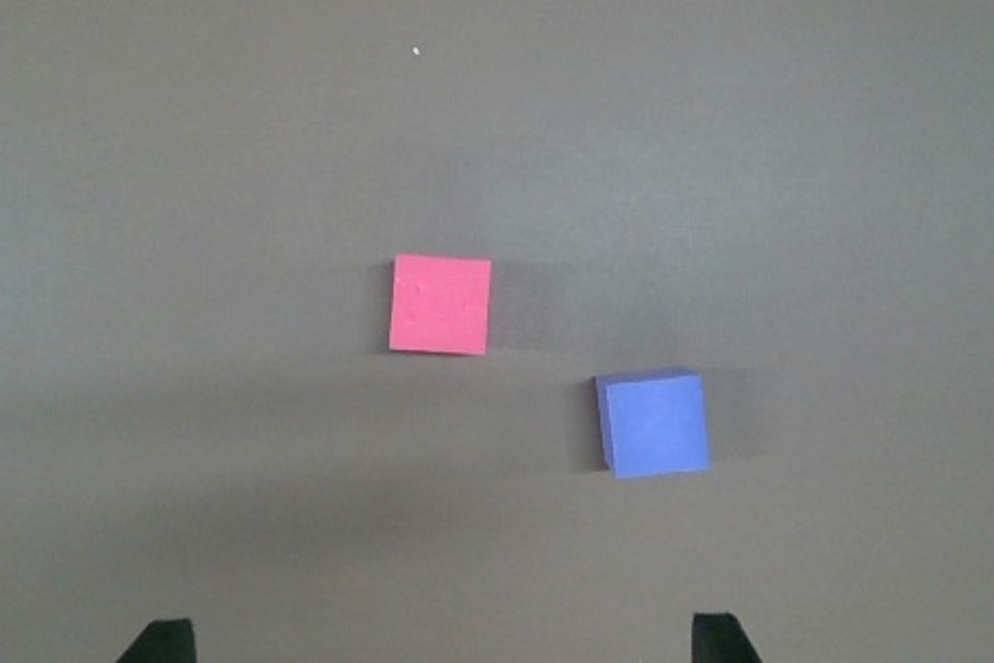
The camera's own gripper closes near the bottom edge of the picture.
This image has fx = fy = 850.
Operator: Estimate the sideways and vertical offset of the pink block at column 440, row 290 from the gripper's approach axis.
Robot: left by 2.3 centimetres / up by 4.0 centimetres
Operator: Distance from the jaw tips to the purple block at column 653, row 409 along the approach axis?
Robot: 35.7 centimetres
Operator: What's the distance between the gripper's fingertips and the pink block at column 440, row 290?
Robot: 36.6 centimetres
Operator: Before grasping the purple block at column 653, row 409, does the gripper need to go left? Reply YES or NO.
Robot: NO
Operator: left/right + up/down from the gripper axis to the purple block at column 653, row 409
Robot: right by 10.9 centimetres / down by 3.4 centimetres
